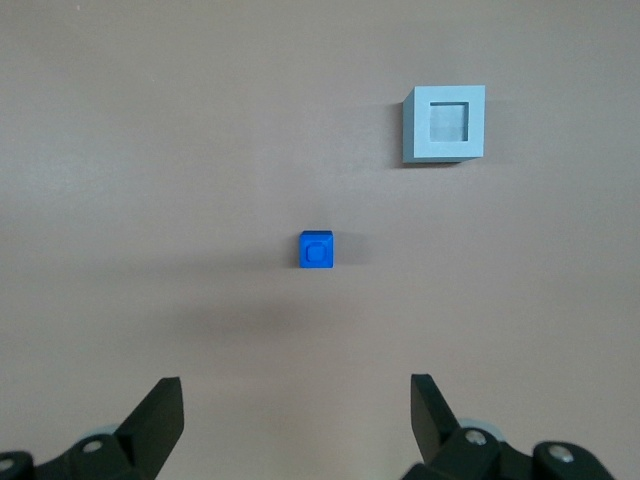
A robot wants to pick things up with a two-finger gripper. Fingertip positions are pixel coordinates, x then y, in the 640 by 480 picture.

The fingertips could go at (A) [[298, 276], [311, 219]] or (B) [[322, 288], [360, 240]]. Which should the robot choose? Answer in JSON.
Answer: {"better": "A", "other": "slips"}

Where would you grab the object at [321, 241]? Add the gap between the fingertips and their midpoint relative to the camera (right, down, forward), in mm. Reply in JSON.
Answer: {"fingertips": [[294, 249], [340, 248]], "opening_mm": 65, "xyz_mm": [-10, 12, 545]}

